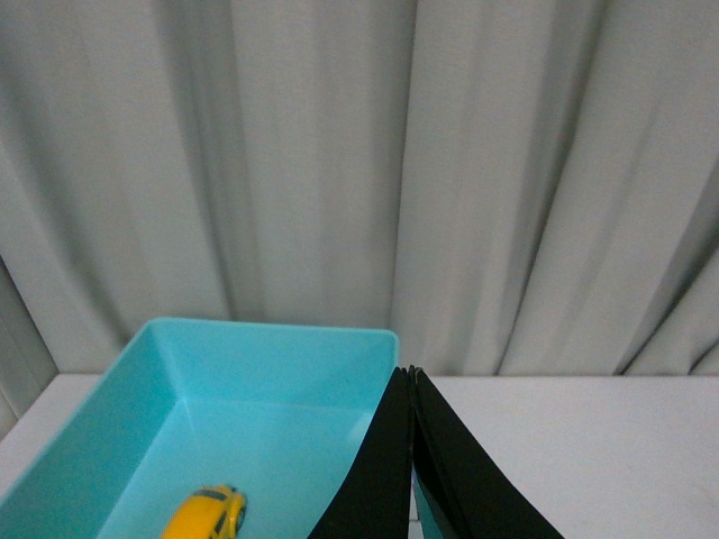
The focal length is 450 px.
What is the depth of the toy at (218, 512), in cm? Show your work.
Actual size ≈ 5.3 cm
Opposite edges: (175, 512), (243, 512)
Size in pixels = 243 − 175 = 68 px
Distance from the camera = focal length × actual size ÷ size in pixels = 450 × 5.3 ÷ 68 = 35.1 cm
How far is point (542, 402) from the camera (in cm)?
49.2
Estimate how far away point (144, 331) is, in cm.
42.4
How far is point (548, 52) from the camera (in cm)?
32.0
